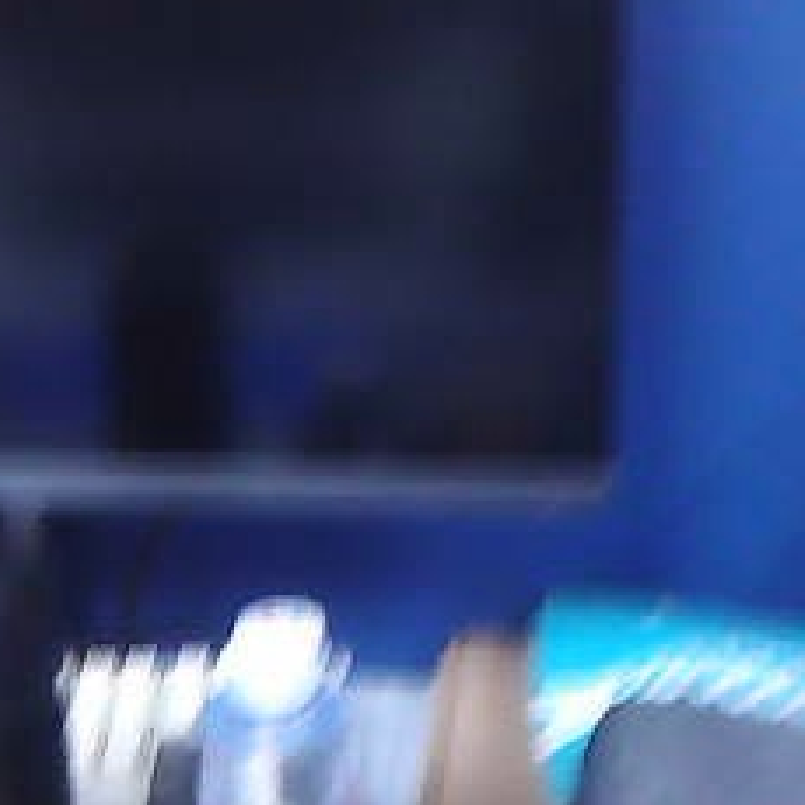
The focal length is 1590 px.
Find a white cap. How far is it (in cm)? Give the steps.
Pixel: (271, 663)
Edge pixels: (222, 656), (327, 656)
Size in pixels = 327 - 222 = 105 px
Physical size: about 3.8 cm
Depth = focal length * physical size / size in pixels = 1590 * 3.8 / 105 = 57.5 cm
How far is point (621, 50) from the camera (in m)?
0.61
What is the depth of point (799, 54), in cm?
72.4
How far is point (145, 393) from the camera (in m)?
0.66
